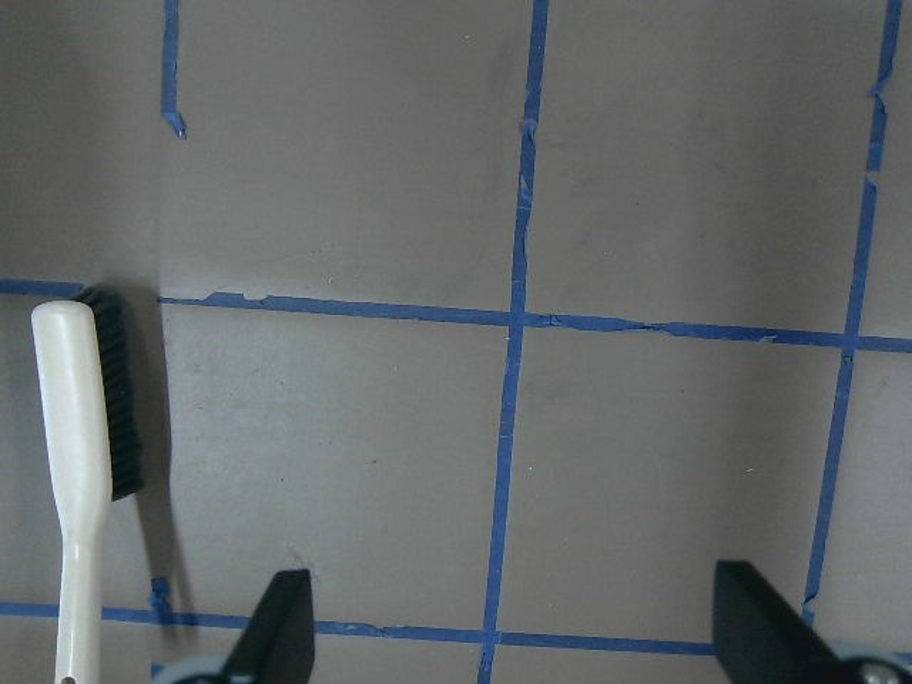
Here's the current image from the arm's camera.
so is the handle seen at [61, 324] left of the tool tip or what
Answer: Yes
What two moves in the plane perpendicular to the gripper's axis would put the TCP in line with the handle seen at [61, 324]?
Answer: 25.7 cm to the left, 4.1 cm up
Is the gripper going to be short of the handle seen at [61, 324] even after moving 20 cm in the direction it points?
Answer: Yes
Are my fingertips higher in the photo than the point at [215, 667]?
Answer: Yes
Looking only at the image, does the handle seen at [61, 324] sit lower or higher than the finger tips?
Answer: Higher
